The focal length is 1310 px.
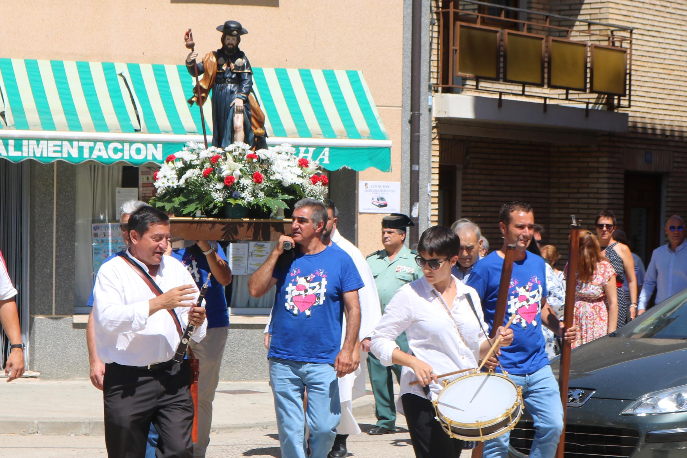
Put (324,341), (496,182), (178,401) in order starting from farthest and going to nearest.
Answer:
(496,182)
(324,341)
(178,401)

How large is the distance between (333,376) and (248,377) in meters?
7.36

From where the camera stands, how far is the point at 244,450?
34.1 ft

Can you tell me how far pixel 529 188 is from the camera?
19.6m

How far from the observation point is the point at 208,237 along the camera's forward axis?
26.8 ft

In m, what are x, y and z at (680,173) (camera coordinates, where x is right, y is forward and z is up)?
(5.22, 20.40, 0.86)

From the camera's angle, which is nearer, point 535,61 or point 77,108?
point 77,108

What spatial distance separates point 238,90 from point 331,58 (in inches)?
256

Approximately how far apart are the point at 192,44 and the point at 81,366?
20.8 ft

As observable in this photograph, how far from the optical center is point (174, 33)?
15110mm

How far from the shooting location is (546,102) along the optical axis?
1804cm

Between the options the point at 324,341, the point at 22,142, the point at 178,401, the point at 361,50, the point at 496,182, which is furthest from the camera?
the point at 496,182

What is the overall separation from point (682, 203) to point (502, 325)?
46.3 feet

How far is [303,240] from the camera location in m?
7.75

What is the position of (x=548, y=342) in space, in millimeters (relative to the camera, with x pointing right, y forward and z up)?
(1959, 12544, -1083)

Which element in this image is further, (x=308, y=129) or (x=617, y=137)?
(x=617, y=137)

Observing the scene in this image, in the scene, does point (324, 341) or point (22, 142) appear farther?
point (22, 142)

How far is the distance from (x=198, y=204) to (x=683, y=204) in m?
13.8

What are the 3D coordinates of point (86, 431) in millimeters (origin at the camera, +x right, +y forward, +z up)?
(-2230, 11328, -1754)

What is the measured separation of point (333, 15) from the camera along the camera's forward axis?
1572cm

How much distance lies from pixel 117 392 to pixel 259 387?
821 cm

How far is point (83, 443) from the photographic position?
35.5 feet

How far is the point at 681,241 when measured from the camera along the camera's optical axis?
14.8m
